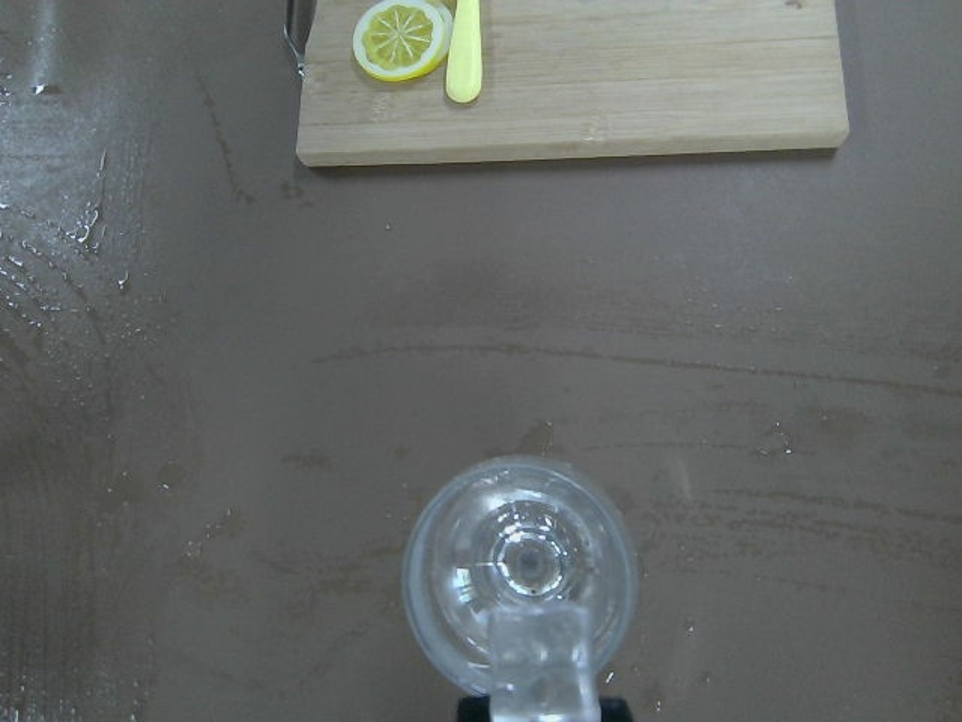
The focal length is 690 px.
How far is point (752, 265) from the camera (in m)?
0.400
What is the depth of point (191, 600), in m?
0.393
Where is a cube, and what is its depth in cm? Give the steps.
Position in the image: (538, 662)
Edge pixels: (490, 661), (591, 661)
Size in the image = 591 − 490 = 101 px
Real size ≈ 2.5 cm
Depth = focal length × real size ÷ size in the image = 690 × 2.5 ÷ 101 = 17.1 cm
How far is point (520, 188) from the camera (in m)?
0.428
